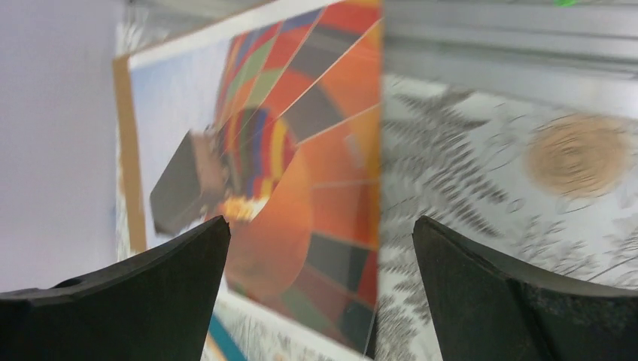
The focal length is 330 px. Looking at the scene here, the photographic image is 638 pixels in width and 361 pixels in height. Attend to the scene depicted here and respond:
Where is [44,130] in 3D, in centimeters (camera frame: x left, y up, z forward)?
(40.4, 7.8, 46.8)

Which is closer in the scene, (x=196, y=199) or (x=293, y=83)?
(x=293, y=83)

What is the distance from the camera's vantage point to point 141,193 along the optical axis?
48.0 centimetres

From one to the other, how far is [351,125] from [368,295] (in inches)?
5.06

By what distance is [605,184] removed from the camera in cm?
15.5

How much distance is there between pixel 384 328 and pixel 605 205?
0.526 feet

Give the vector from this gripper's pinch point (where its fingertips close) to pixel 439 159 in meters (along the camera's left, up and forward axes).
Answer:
(-0.074, 0.034, 0.054)

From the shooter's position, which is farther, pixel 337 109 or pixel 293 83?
pixel 293 83

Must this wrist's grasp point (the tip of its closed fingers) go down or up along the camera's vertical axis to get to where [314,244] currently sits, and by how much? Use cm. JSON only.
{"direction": "down", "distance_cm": 3.2}

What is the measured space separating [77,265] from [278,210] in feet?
1.602

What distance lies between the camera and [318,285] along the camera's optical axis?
27.8 centimetres

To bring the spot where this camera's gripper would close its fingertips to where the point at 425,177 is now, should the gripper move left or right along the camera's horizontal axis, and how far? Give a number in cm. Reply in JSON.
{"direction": "right", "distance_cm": 6.8}

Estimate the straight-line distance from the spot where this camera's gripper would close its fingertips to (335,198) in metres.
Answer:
0.105

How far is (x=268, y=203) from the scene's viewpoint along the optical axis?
0.993 ft

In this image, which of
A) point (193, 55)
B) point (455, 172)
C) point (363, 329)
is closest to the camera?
point (455, 172)

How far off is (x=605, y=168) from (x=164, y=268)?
193 millimetres

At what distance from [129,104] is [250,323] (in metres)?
0.353

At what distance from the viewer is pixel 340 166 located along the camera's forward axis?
24.6 cm

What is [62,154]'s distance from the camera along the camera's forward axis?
1.618 ft

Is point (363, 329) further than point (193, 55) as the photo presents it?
No

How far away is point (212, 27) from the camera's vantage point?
0.323m

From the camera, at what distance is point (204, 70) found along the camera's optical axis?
34.1 centimetres

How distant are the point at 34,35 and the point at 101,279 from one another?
1.722 feet

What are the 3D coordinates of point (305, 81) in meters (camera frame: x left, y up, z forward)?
(0.013, 0.081, 0.256)

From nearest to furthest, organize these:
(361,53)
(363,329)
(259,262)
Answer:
(361,53)
(363,329)
(259,262)

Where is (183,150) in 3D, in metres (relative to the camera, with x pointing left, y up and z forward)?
(0.167, 0.041, 0.389)

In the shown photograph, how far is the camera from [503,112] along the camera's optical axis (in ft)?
0.584
